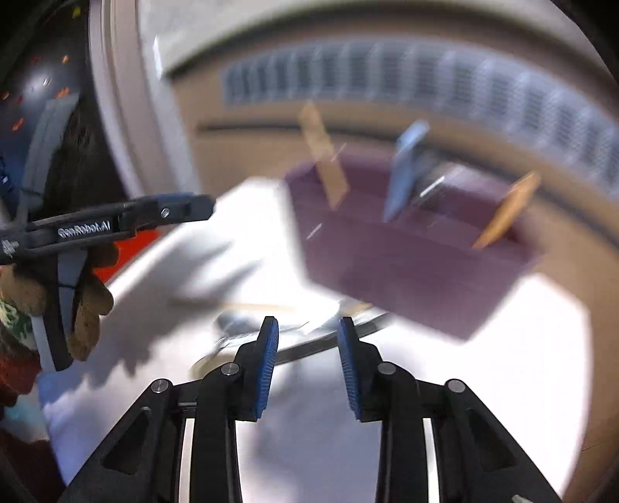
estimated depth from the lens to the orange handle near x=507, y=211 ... 5.3 in
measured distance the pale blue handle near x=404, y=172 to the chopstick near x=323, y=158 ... 2.9 in
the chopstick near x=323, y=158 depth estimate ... 7.8 in
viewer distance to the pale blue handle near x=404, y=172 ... 6.8 in
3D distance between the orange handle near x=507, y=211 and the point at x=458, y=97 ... 4.8 in
